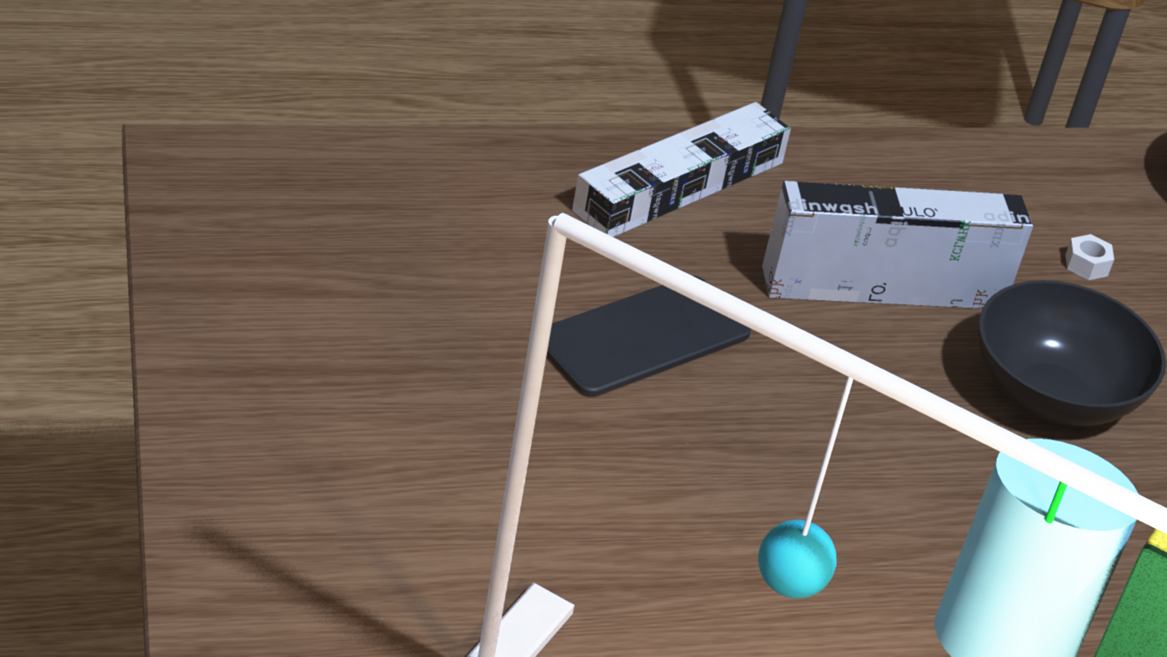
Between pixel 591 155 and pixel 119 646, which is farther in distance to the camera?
pixel 119 646

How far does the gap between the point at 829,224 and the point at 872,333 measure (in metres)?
0.090

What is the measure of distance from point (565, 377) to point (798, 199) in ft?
0.712

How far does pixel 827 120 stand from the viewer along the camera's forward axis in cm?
314.2

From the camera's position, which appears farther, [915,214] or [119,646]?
[119,646]

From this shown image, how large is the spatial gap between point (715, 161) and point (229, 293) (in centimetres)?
39.2

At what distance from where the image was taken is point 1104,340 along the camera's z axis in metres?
1.609

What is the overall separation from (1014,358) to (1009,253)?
0.078 m

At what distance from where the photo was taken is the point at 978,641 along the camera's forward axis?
1.064 meters

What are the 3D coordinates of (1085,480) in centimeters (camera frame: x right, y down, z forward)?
(22.6, 6.9, 99.1)

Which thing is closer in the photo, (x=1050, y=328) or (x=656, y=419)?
(x=656, y=419)

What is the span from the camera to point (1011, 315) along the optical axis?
1607mm

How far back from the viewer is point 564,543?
55.58 inches

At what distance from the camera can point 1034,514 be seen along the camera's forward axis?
40.23 inches

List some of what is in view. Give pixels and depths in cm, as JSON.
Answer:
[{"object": "phone", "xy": [638, 338], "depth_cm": 156.0}, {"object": "mug", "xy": [1033, 563], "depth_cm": 103.2}]

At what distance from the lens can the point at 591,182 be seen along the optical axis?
1.644m

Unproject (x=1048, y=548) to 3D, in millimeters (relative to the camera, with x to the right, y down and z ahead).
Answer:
(217, 102, 1025)

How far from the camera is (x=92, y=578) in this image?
2.315 m
